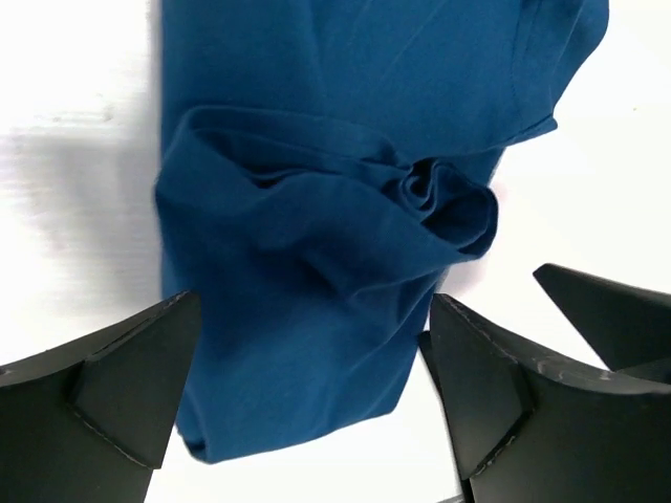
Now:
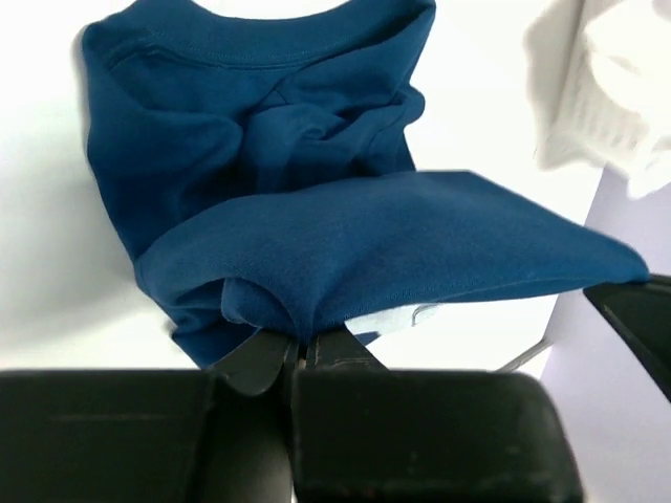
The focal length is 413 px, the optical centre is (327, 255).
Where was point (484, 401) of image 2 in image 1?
on the gripper
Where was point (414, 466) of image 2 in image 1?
on the gripper
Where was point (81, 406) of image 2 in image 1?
on the gripper
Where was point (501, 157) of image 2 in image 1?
[663, 241]
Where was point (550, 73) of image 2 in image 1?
out of view
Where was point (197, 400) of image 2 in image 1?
on the gripper
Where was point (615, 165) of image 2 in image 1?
out of view
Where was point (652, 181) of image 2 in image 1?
out of view
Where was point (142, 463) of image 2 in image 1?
on the gripper
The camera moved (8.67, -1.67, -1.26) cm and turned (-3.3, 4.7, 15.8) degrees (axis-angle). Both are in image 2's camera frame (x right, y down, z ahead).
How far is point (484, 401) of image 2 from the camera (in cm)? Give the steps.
Same point in image 1: it moves with the camera, so can't triangulate
Depth ≈ 3.3 cm
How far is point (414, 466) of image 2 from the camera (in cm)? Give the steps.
Same point in image 1: it moves with the camera, so can't triangulate
Depth ≈ 3.0 cm
